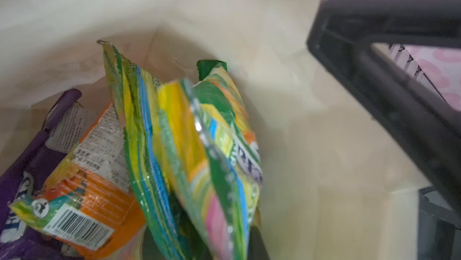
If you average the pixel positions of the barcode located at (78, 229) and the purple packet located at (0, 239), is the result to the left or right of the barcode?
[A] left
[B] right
A
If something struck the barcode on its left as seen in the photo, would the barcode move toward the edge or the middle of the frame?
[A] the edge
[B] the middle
B
